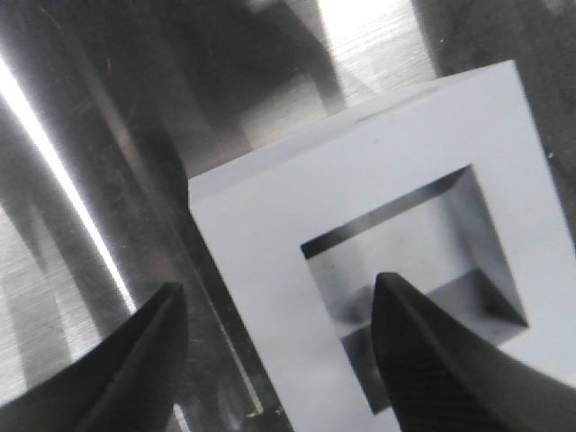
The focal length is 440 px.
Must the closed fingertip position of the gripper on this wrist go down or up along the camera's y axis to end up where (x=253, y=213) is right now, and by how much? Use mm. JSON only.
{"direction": "up", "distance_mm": 26}

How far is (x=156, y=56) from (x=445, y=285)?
0.13 metres

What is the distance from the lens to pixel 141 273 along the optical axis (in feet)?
0.59

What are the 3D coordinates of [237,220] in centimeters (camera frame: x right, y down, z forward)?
(-1.0, 0.5, 10.6)

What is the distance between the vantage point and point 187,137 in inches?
6.88

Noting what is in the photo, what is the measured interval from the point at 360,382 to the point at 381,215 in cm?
4.7

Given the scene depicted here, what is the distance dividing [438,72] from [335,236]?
0.10m

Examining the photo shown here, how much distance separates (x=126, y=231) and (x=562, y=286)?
14.9 cm

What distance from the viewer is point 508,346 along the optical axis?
12.3cm

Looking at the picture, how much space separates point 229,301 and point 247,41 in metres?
0.10

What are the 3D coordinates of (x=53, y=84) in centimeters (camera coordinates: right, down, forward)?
(-8.3, -4.2, 16.4)

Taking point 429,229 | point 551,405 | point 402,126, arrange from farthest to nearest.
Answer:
point 429,229
point 402,126
point 551,405

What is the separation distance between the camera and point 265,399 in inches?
7.61

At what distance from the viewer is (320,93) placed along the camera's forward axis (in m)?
0.18

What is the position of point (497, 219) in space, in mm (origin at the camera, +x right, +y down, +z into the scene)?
(59, 6, 121)

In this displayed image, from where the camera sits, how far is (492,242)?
0.410 ft

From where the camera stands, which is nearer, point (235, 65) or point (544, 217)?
point (544, 217)

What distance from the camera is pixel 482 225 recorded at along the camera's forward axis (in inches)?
4.94

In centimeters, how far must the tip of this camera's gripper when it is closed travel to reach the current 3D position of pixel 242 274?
1.9

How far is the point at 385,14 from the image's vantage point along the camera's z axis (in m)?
0.18

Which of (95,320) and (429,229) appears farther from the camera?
(95,320)

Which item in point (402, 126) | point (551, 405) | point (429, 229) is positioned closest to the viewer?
point (551, 405)

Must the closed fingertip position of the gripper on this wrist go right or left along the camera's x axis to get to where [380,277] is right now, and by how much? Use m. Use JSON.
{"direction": "right", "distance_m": 0.026}

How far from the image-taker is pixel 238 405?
0.633 feet

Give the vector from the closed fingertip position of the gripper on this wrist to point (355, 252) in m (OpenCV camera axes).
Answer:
(0.022, -0.014, 0.006)

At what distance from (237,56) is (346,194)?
0.299 feet

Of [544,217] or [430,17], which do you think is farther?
[430,17]
